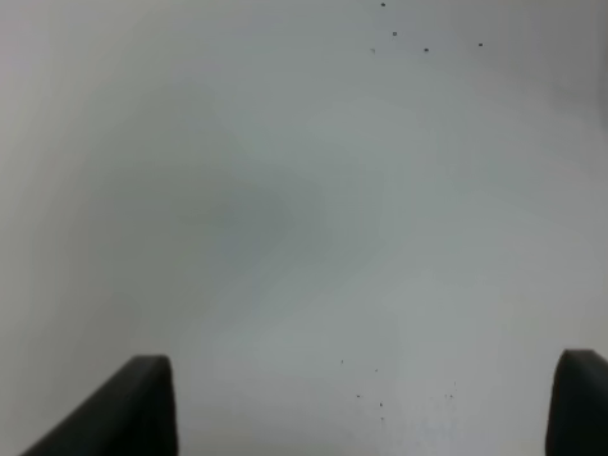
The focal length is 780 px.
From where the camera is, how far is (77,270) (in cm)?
40.9

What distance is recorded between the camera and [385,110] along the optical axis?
1.480 feet

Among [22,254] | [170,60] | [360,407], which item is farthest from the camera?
[170,60]

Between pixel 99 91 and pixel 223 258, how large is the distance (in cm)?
14.0

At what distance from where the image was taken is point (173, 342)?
38.6 cm

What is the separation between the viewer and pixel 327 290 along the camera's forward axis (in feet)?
1.30

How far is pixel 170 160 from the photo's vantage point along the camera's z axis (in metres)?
0.44

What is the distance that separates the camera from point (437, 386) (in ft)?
1.21

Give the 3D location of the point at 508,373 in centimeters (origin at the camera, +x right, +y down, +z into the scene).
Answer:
(9.7, 6.9, 36.8)

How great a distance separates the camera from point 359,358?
14.82 inches

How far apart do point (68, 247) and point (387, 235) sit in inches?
6.60

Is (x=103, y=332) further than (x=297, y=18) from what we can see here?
No

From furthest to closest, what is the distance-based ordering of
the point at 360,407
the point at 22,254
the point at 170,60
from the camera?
the point at 170,60 > the point at 22,254 > the point at 360,407

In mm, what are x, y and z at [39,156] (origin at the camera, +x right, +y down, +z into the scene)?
(-149, -40, 447)

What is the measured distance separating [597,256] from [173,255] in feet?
0.72

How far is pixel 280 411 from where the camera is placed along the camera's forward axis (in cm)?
36.5

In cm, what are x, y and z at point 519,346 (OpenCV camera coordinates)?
(10.4, 5.7, 37.5)

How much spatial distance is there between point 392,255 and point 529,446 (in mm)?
113

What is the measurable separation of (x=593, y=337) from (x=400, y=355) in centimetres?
9.4

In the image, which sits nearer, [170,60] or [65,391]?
[65,391]

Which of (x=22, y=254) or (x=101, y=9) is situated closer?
(x=22, y=254)

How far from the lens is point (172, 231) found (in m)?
0.42

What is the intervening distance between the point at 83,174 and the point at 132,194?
32 millimetres
